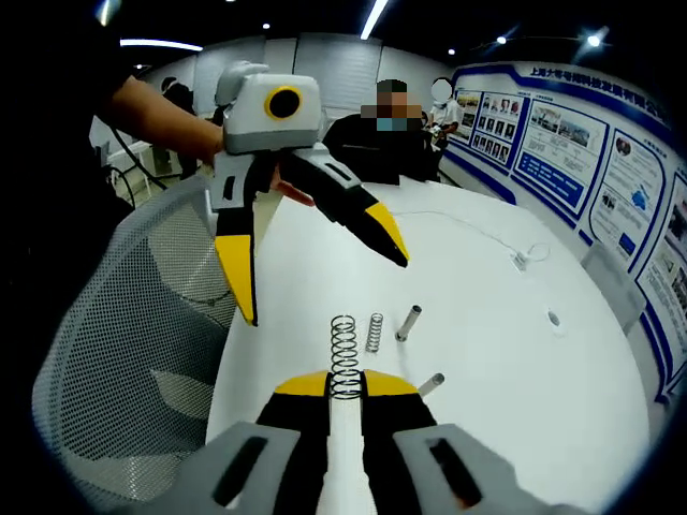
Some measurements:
Query: how far is point (437, 402) from point (364, 212) in real life
Measure in millimetres. A rough figure will do. Answer in JSON.
Result: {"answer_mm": 218}
Query: Length of the straight line joining point (443, 300) and point (447, 332)? Measure in millimetres. A rough figure will do. Answer in JSON.
Result: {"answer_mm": 61}
Query: What's the depth of point (284, 132) in this frame? Measure in millimetres. A rough figure will do. Answer in JSON.
Result: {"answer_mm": 146}
Query: How far off is point (443, 300) from whoever took this picture? Measure in millimetres. A rough figure will do. Answer in JSON.
Result: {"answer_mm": 333}
Query: Is point (437, 402) further back in the scene than point (364, 212)? Answer in JSON.
Result: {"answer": true}
Query: Checking: how far is point (331, 261) from my camera right now? Measure in millimetres. A rough figure will do. Answer in JSON.
Result: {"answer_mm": 369}
Query: Could you estimate how far point (472, 305) is from the camera? Measure in millimetres. A rough figure will do. Answer in JSON.
Result: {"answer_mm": 332}
Query: How far into the scene is point (447, 332), counting from the camera? Measure in millimetres. A rough figure will do. Answer in JSON.
Result: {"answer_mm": 287}
